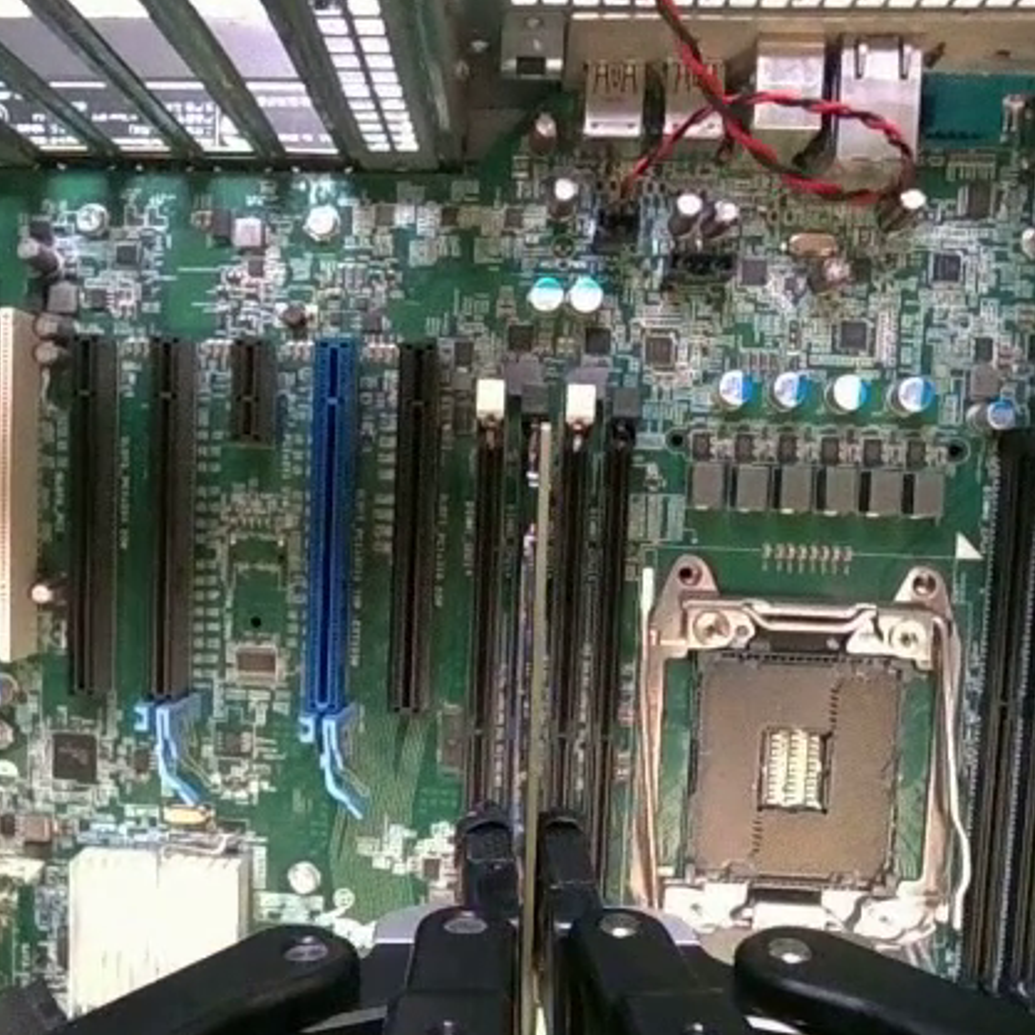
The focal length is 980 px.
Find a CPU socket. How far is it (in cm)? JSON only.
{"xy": [793, 758], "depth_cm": 23.8}
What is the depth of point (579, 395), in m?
0.218
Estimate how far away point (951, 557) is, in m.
0.233
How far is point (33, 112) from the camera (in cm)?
21.2
